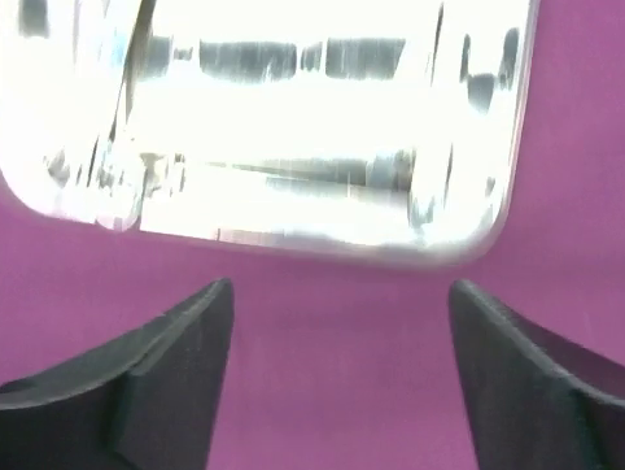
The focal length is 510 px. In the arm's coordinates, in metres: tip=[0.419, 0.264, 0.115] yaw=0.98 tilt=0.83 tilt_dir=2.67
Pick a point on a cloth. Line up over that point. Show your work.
Cloth: pixel (621, 249)
Spot straight below the gripper: (367, 259)
Offset right in the image ≈ 0.114 m
Offset up in the image ≈ 0.006 m
Image right, in the arm's axes = (cos(yaw), sin(yaw)) = (cos(0.98), sin(0.98)) = (0.557, 0.830)
Image up, in the arm's axes = (-sin(yaw), cos(yaw)) = (-0.830, 0.557)
Move = offset right × image right + offset up × image up = 0.114 × (0.557, 0.830) + 0.006 × (-0.830, 0.557) = (0.059, 0.098) m
Target = tip + move = (0.419, 0.264) + (0.059, 0.098) = (0.478, 0.362) m
Length of the move = √(0.059² + 0.098²) = 0.114 m
Lined up to begin with (within 0.02 m)? 0.114 ≥ 0.02, so no
